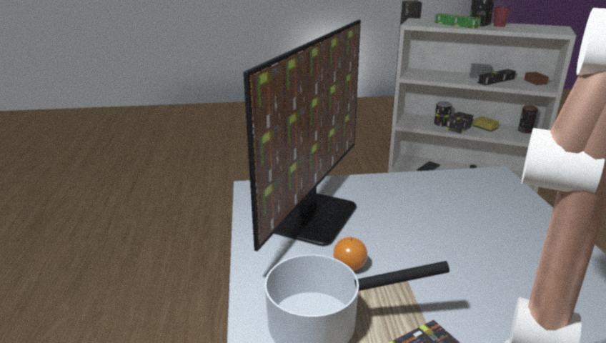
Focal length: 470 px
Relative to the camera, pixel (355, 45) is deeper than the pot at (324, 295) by 0.303 m.
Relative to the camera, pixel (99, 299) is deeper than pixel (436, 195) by 0.982 m.
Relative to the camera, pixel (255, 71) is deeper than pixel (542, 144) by 0.182 m.
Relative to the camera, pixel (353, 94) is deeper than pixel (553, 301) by 0.632 m.
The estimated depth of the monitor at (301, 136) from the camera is 1.048 m.
